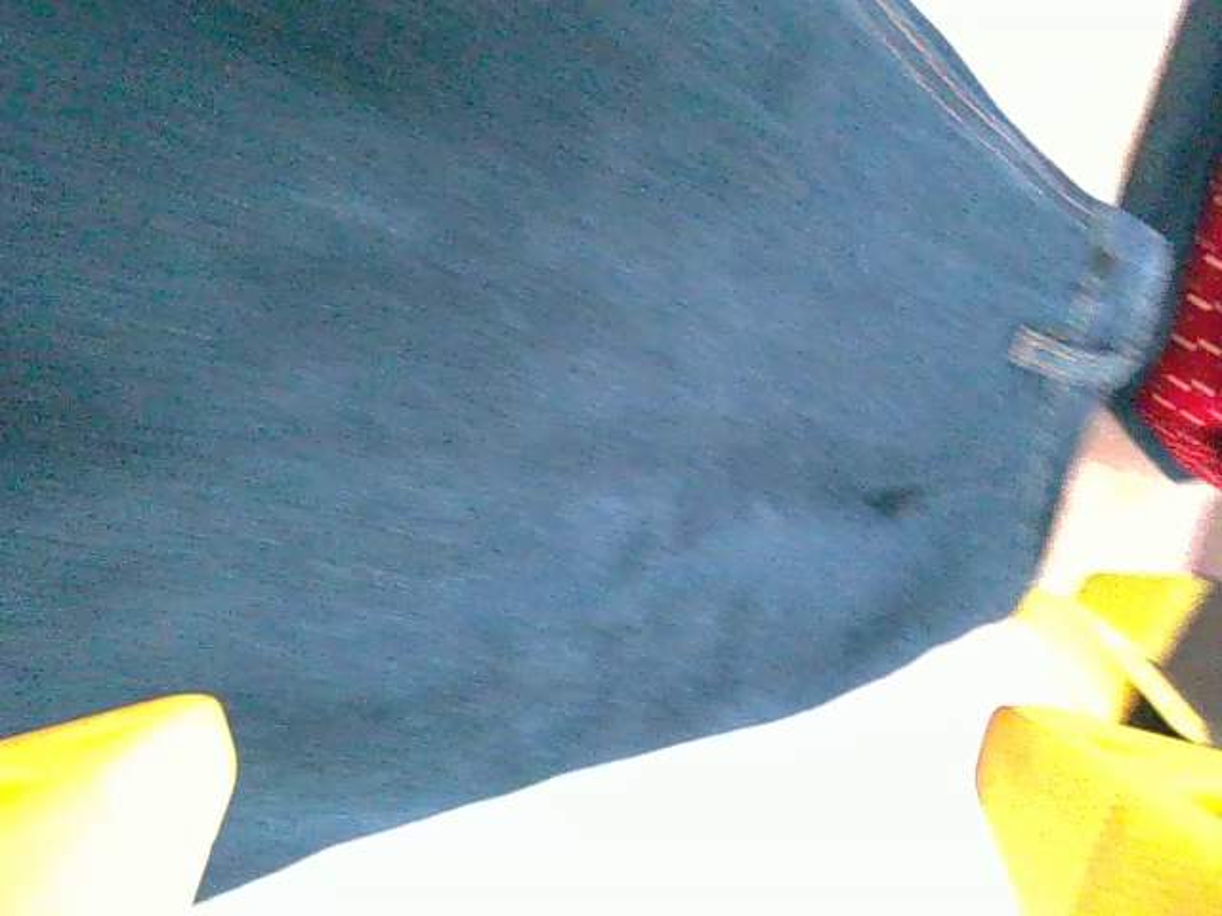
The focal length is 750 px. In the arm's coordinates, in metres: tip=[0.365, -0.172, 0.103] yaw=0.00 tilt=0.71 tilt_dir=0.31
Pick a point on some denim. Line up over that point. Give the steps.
Denim: pixel (524, 392)
Going straight down, the gripper lands at: (341, 544)
Error right in the picture ≈ 0.045 m
Error up in the picture ≈ 0.029 m
Picture right, in the arm's axes = (cos(yaw), sin(yaw)) = (cos(0.00), sin(0.00)) = (1.000, 0.000)
Picture up, in the arm's axes = (-sin(yaw), cos(yaw)) = (0.000, 1.000)
Move = error right × picture right + error up × picture up = 0.045 × (1.000, 0.000) + 0.029 × (0.000, 1.000) = (0.045, 0.029) m
Target = tip + move = (0.365, -0.172) + (0.045, 0.029) = (0.410, -0.143) m
Distance to move = √(0.045² + 0.029²) = 0.054 m
Lined up already (within 0.02 m)? 0.054 ≥ 0.02, so no
